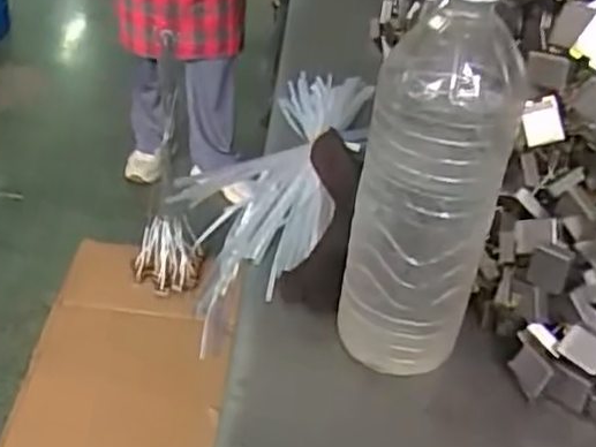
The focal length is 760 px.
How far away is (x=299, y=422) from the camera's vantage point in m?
0.57

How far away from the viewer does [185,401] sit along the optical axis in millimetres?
1508

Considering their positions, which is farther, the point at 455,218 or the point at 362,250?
the point at 362,250

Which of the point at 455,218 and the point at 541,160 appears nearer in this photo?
the point at 455,218

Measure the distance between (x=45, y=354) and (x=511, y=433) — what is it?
129.4cm

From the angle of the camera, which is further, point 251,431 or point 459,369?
point 459,369

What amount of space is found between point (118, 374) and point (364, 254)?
3.673ft

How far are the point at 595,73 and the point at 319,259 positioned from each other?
0.863 feet

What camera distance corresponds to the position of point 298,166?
81.8 centimetres

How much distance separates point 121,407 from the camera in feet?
5.04

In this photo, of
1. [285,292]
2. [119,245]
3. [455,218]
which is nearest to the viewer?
[455,218]

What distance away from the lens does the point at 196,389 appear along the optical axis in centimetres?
151.8

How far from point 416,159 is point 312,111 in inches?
18.63

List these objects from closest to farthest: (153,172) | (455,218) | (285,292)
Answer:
(455,218) < (285,292) < (153,172)

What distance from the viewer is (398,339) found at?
596 mm

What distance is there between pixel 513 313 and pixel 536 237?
0.07m

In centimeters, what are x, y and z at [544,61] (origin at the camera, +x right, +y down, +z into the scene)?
(18.2, -12.0, 57.5)

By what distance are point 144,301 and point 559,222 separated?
126.4 centimetres

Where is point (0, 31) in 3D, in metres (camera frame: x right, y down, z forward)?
(-0.985, -0.636, 2.453)

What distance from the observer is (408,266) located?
55.6 centimetres

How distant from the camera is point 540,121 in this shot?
1.891ft

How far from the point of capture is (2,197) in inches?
77.69

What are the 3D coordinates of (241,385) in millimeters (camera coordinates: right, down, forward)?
(-45, 127, 599)
